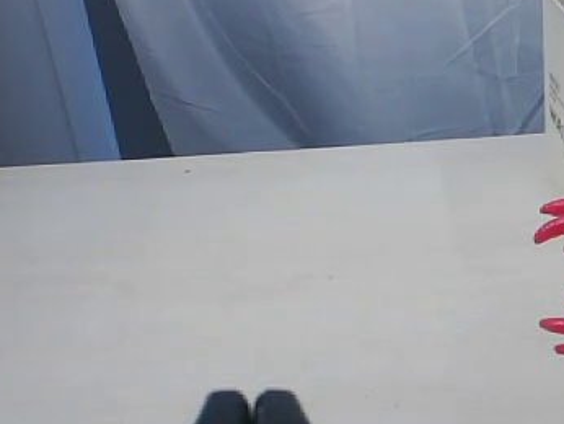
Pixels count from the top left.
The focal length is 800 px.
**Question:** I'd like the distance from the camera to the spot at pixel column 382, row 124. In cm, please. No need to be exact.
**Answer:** Roughly 83 centimeters.

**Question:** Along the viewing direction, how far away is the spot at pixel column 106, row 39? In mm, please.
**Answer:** Roughly 862 millimeters.

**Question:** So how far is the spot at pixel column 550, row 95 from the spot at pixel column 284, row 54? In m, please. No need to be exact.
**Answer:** Roughly 0.35 meters.

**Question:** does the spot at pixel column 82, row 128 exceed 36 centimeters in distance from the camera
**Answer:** Yes.

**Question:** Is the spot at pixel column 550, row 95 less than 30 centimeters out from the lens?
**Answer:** No.

